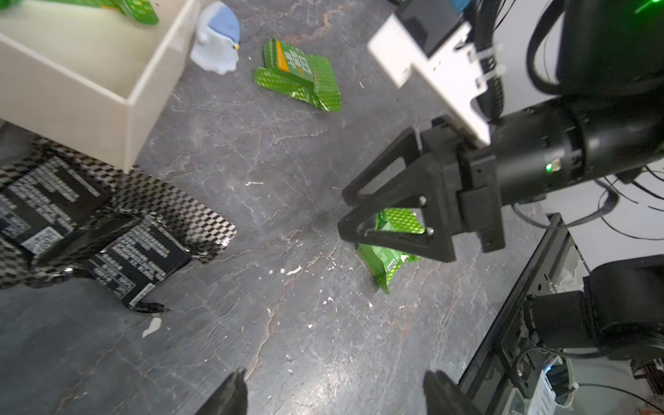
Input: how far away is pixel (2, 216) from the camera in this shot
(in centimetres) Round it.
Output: The distance from the camera to pixel (2, 216) is 14 cm.
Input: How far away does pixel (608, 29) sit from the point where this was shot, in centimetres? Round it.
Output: The camera sees pixel (608, 29) at a depth of 14 cm.
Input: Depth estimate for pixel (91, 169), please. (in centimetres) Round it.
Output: Pixel (91, 169) lies at roughly 17 cm from the camera.
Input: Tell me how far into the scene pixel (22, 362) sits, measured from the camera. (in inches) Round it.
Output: From the lens, pixel (22, 362) is about 5 in away.
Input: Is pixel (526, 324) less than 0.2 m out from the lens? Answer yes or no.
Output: No
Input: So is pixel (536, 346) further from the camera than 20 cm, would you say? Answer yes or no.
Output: Yes
